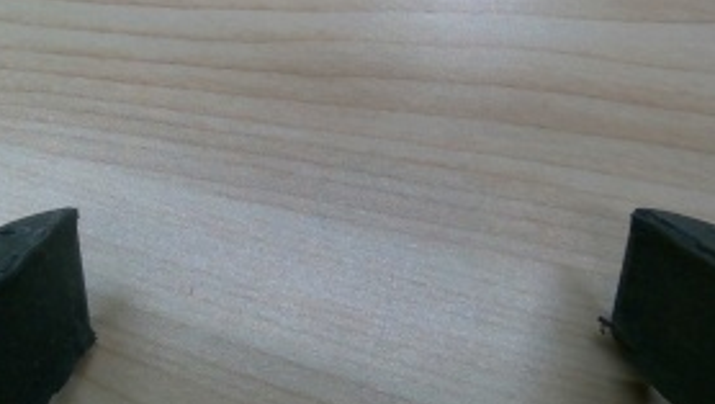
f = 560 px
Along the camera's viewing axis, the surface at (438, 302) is 10.1 cm out.
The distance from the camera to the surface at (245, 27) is 12.6 cm.
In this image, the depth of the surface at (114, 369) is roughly 9.0 cm.
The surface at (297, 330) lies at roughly 9.6 cm from the camera.
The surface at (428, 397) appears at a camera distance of 9.3 cm.
